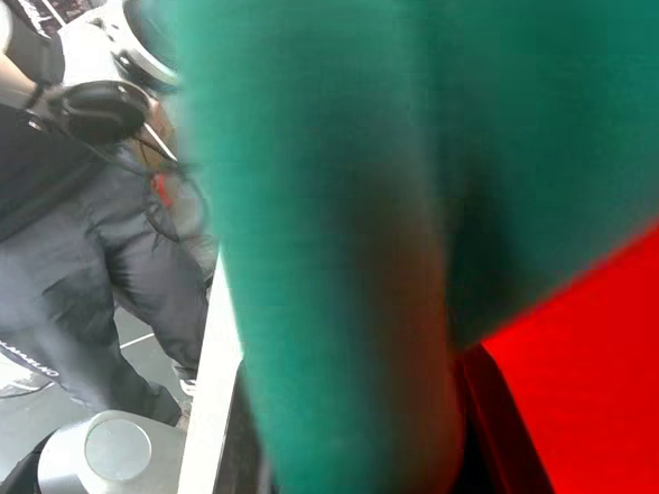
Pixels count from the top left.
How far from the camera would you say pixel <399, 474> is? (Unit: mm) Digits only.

58

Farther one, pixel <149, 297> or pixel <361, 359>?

pixel <149, 297>

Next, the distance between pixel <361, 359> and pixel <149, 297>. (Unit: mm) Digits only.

816

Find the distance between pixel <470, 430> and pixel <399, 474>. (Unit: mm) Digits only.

12

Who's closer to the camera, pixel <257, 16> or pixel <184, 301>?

pixel <257, 16>

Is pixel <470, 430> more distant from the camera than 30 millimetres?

Yep.

